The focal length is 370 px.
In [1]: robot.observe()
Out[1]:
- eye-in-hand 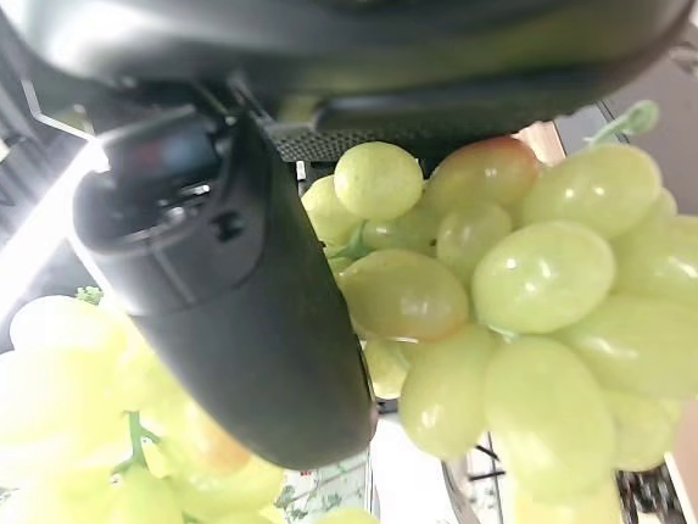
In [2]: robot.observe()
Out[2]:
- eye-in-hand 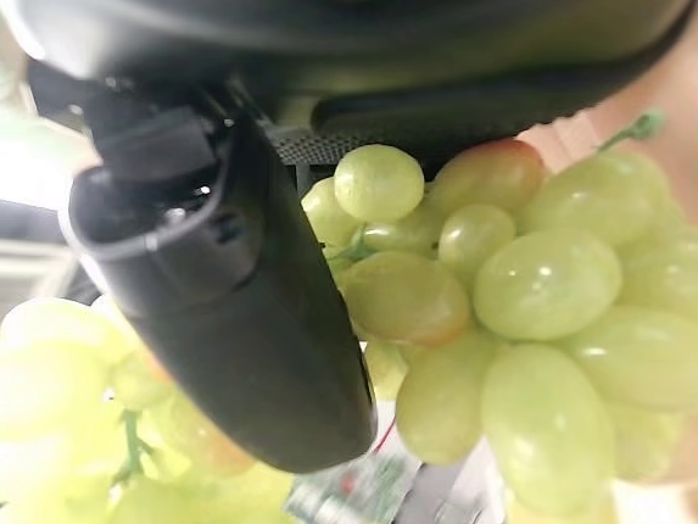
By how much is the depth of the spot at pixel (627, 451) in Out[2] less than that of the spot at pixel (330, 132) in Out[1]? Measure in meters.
0.026 meters
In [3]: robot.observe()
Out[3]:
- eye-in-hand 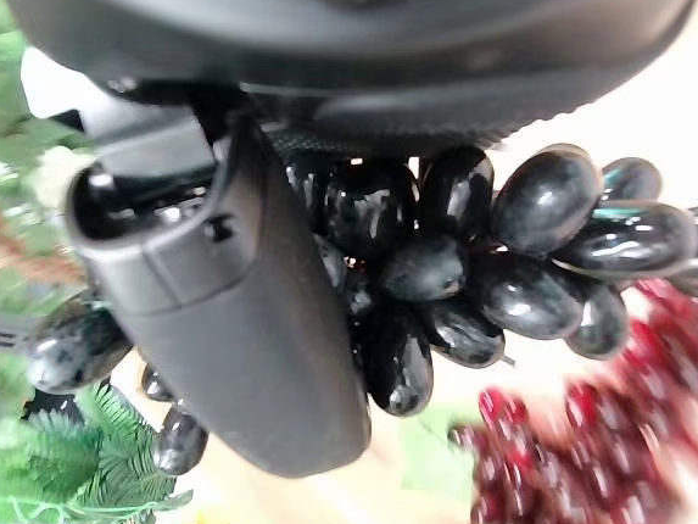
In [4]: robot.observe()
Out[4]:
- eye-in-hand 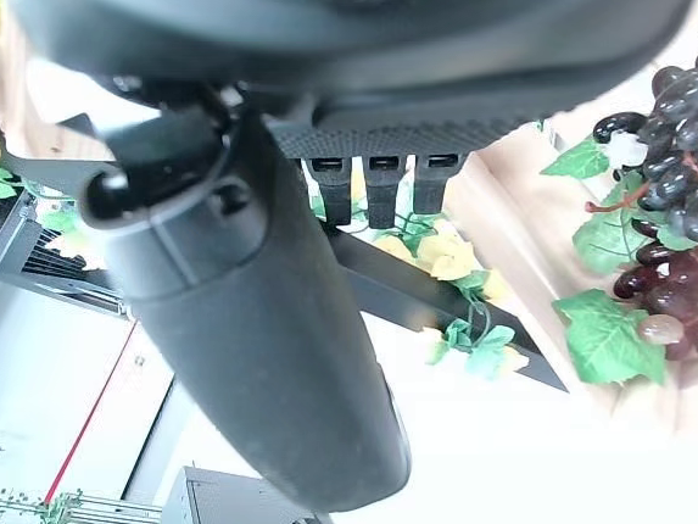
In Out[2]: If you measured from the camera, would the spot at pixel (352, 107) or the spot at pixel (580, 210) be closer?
the spot at pixel (352, 107)
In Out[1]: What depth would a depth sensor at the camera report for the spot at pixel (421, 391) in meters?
roughly 0.085 meters
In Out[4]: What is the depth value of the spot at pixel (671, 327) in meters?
roughly 0.230 meters
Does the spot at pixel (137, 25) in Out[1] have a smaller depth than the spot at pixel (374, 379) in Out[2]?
yep
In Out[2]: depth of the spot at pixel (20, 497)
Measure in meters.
roughly 0.085 meters
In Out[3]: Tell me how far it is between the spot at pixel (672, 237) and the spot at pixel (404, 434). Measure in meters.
roughly 0.235 meters
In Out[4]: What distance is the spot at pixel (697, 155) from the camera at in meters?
roughly 0.203 meters
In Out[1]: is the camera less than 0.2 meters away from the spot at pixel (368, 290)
yep
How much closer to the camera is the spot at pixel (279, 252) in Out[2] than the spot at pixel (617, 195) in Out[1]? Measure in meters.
0.022 meters
